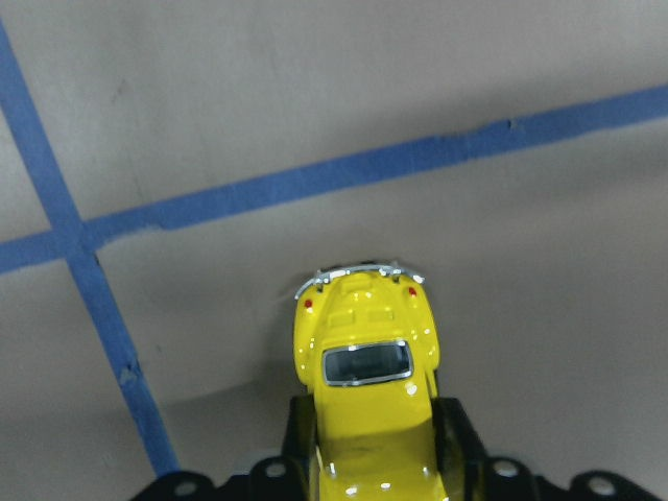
Please report the up or down distance, in the wrist camera image, between the gripper's pointing line and the yellow beetle car. In mm, please. Just the number. Positive means up. -> 27
Which direction and how far sideways to align the fingertips with the yellow beetle car, in mm? Just the number. Positive means left. -> 3
